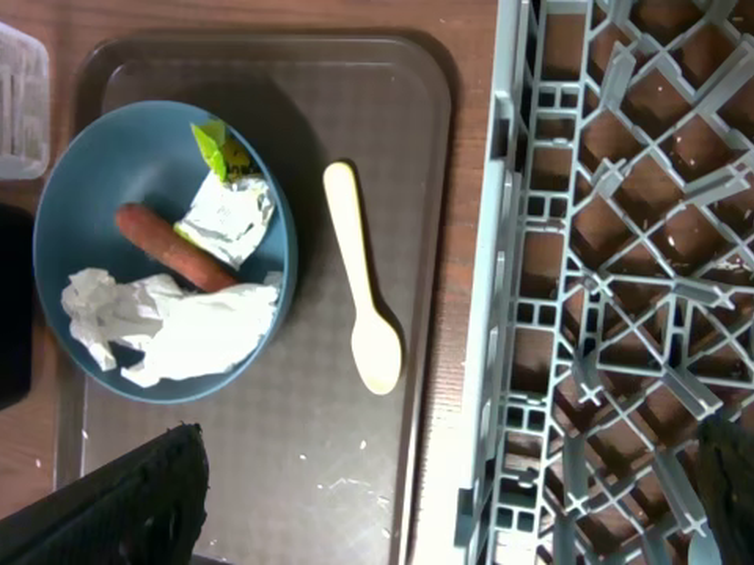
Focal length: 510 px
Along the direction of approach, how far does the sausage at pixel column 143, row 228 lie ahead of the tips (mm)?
270 millimetres
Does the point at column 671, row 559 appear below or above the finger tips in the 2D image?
Below
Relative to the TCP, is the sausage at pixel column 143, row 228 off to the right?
No
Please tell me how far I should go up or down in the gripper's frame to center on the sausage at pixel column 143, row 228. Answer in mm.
Down 45 millimetres
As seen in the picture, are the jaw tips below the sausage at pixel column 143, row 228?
Yes
